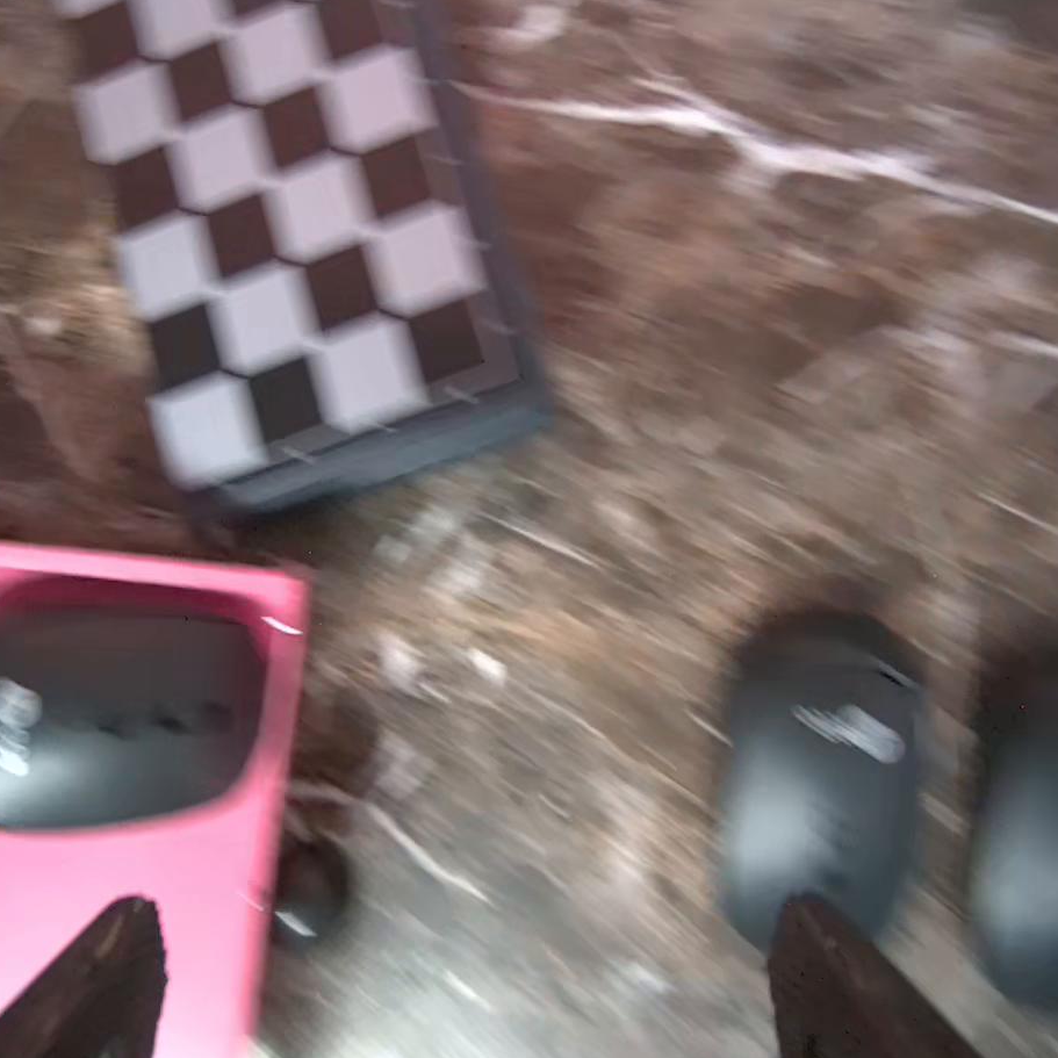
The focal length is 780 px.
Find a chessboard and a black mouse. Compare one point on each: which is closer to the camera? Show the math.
Chessboard: at (319, 285), depth ≈ 25.0 cm
Black mouse: at (822, 691), depth ≈ 22.4 cm
Compare the depths: 22.4 < 25.0
Answer: black mouse
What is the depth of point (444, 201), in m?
0.248
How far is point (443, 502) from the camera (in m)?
0.274
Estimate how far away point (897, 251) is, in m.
0.265
